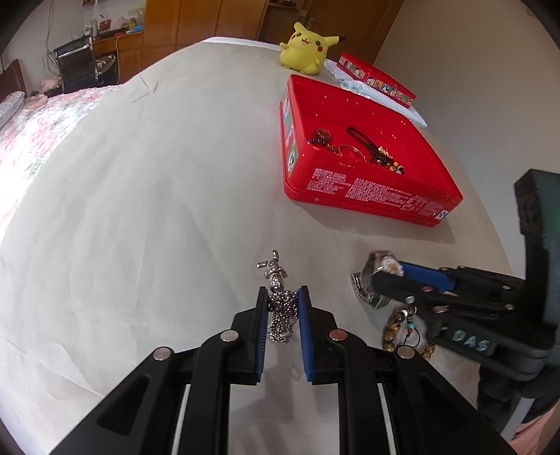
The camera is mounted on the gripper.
| range to the point at (389, 76) | 0.698 meters. |
| distance from camera to the point at (331, 269) | 0.198 meters. |
| the point at (191, 172) distance from lens | 0.220 meters. |
| further back: the point at (145, 288) or the point at (445, 353) | The point at (445, 353). |
| the point at (258, 113) depth value | 0.320 meters. |
